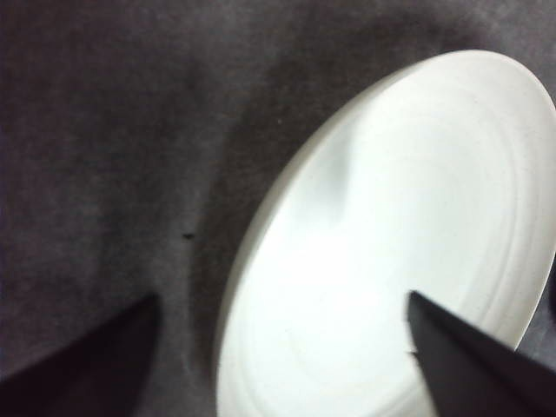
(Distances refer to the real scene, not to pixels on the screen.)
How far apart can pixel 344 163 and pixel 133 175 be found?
0.07 metres

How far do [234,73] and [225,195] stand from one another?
0.04 m

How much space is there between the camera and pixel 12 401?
7.0 centimetres

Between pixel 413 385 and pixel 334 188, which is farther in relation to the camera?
pixel 413 385

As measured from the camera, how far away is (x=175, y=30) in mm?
109

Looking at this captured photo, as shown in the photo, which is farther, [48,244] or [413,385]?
[413,385]

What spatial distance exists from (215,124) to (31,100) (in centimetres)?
4.8

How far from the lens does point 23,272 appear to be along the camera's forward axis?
106mm

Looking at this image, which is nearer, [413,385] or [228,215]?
[228,215]

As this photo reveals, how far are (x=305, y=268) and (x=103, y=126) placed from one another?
8.4 cm

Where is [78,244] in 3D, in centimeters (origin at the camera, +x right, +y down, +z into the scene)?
(-5.8, 1.0, 11.1)

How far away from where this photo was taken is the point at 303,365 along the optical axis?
0.539 ft

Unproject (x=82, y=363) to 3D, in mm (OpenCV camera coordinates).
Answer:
(-43, 33, 83)

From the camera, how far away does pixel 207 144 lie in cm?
12.3

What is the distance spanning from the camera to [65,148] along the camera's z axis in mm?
103

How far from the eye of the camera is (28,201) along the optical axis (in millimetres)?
102

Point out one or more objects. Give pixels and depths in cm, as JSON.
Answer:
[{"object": "white plate", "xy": [408, 226], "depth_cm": 17.7}]

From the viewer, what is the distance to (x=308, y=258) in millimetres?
148
